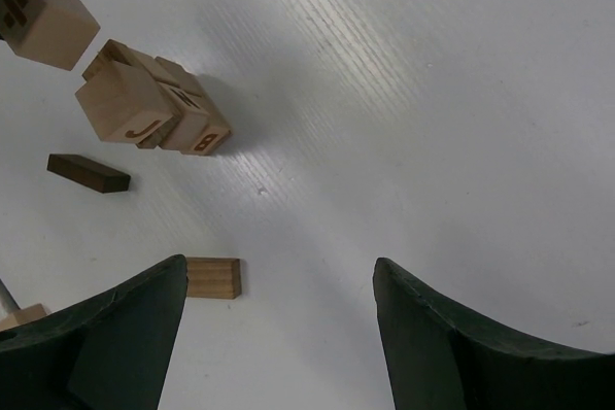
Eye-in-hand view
**Stretching a string straight from the camera to each, which of the tan cube @ (45, 26) or the dark brown block @ (75, 168) needs more string?**
the dark brown block

**If the photo is rotated 90 degrees clockwise, which ends up farther right: the dark brown block @ (75, 168) or the tan cube @ (45, 26)?**
the tan cube

